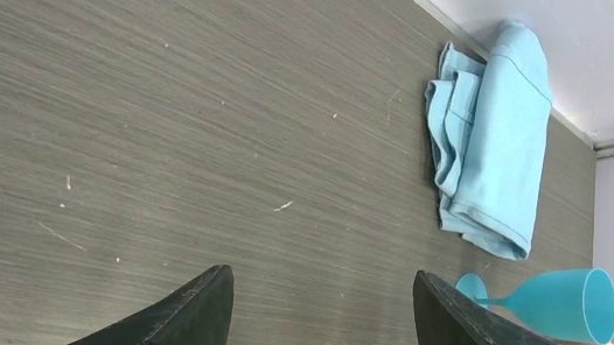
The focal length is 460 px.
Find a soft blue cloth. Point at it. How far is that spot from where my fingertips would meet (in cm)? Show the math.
Where the fingertips would meet: at (321, 278), depth: about 14.9 cm
Soft blue cloth: at (487, 112), depth: about 59.0 cm
Forward = object depth - fingertip depth = 59.0 - 14.9 = 44.1 cm
Right of the fingertips: about 20.8 cm
Down from the fingertips: about -16.4 cm
Distance = sqrt(forward^2 + right^2 + down^2) = sqrt(44.1^2 + 20.8^2 + (-16.4)^2) = 51.4 cm
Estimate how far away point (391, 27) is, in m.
0.567
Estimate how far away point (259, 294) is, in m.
0.424
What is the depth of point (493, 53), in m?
0.621
